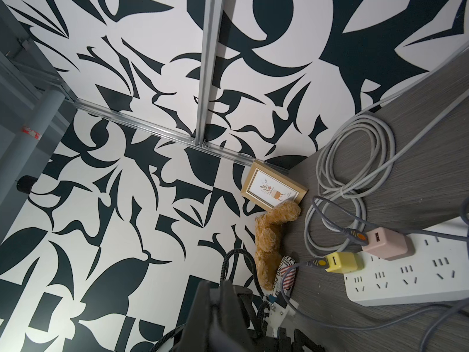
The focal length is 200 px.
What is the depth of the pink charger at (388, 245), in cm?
28.7
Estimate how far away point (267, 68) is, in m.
0.46
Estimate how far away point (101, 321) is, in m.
0.64
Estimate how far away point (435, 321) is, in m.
0.25
